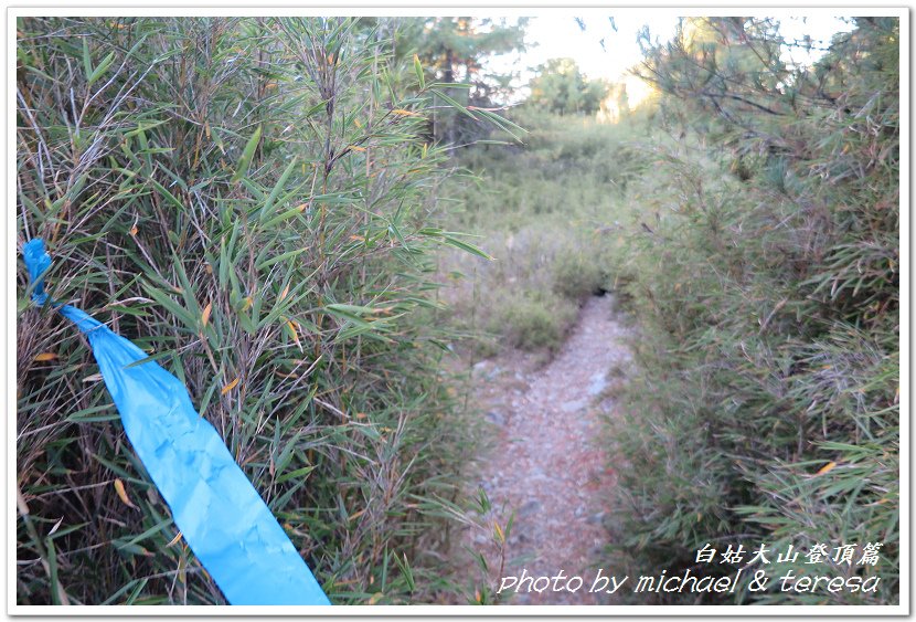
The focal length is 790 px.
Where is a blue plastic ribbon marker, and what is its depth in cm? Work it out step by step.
Location: (191, 471)
Edges: (29, 242), (290, 603)
Size in the image = sqrt((290 - 29)^2 + (603 - 242)^2) = 445 px
True size ≈ 28.0 cm
Depth = focal length * true size / size in the image = 790 * 28.0 / 445 = 49.7 cm
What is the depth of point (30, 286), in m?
0.48
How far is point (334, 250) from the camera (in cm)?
57.4
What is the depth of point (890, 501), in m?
0.58
